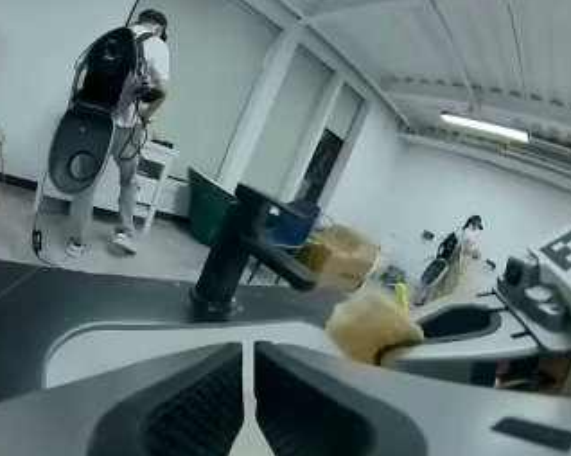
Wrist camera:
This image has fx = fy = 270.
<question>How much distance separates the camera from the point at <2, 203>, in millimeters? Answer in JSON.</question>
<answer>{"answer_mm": 1395}</answer>
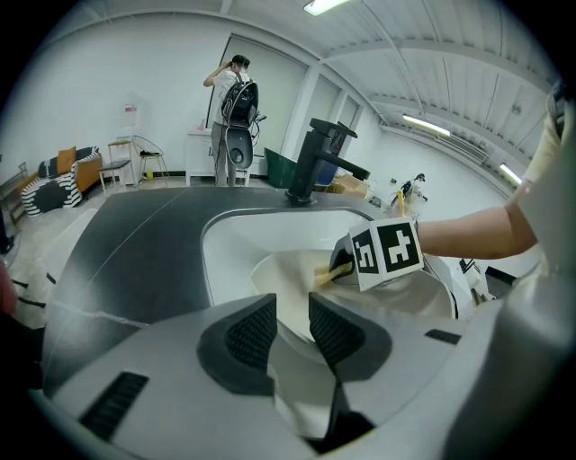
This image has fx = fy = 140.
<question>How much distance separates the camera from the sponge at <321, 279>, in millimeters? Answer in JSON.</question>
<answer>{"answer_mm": 281}</answer>
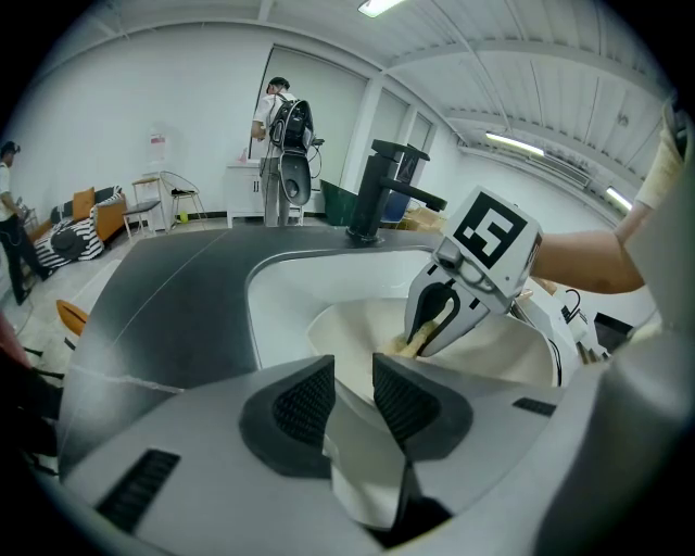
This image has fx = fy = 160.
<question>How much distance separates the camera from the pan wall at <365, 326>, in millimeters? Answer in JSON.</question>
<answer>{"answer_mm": 300}</answer>
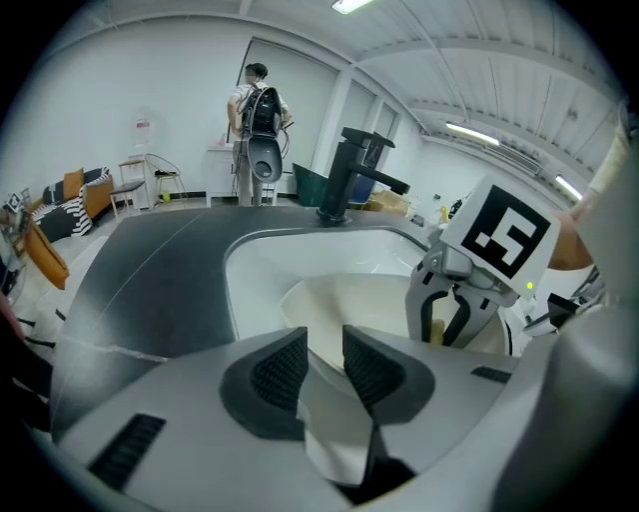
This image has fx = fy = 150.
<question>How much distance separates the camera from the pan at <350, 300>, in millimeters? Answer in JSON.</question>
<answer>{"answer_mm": 317}</answer>
